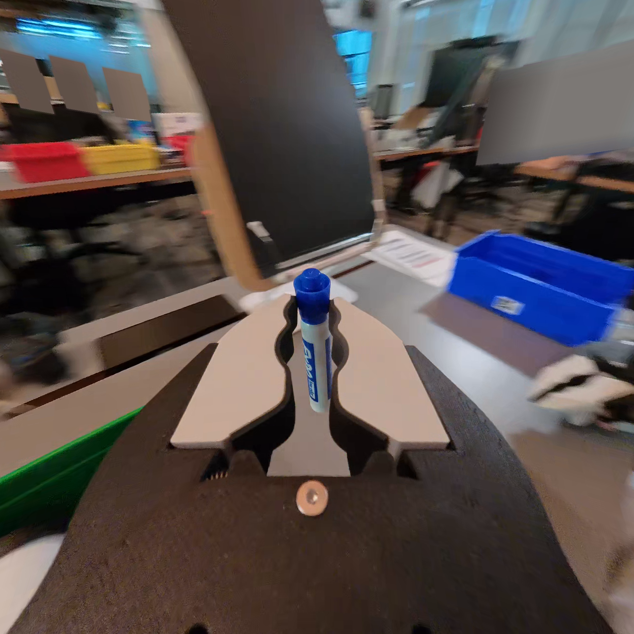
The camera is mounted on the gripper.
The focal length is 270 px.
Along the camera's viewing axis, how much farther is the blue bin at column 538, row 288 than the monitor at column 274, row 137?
approximately 10.4 cm
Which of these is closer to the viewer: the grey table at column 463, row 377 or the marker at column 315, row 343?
the marker
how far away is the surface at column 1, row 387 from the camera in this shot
approximately 41.0 cm
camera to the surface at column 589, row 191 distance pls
approximately 134.5 cm
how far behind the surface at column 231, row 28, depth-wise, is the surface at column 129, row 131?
approximately 153.8 cm
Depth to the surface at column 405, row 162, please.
approximately 254.6 cm
